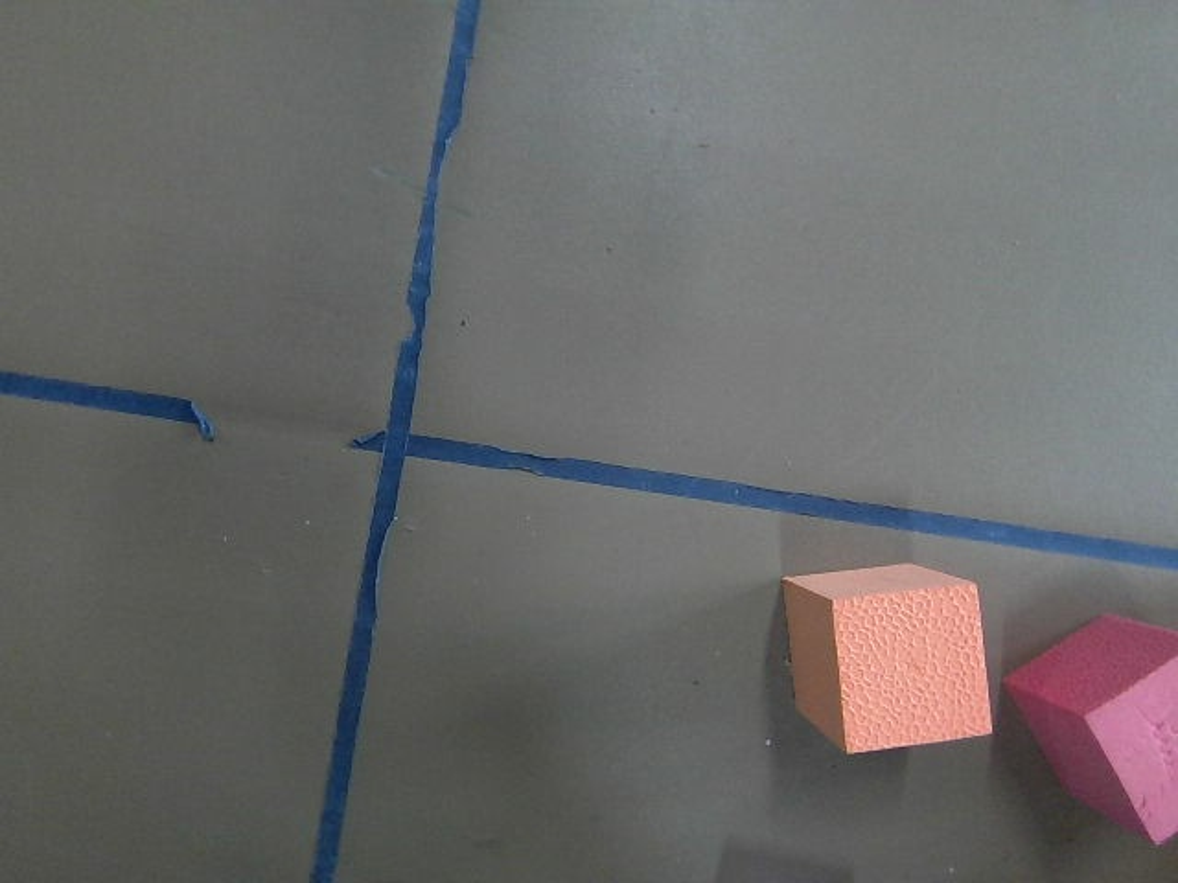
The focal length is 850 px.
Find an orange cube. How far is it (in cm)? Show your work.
Pixel: (886, 639)
Endpoints: (792, 667), (982, 646)
Size in pixels = √((982 − 792)² + (667 − 646)²) = 191 px
Actual size ≈ 7.9 cm
Distance = focal length × actual size ÷ size in pixels = 850 × 7.9 ÷ 191 = 35.2 cm
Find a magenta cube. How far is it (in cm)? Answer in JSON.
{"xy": [1097, 698], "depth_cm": 34.4}
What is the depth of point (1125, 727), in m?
0.338
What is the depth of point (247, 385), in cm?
37.1
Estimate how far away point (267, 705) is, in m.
0.370
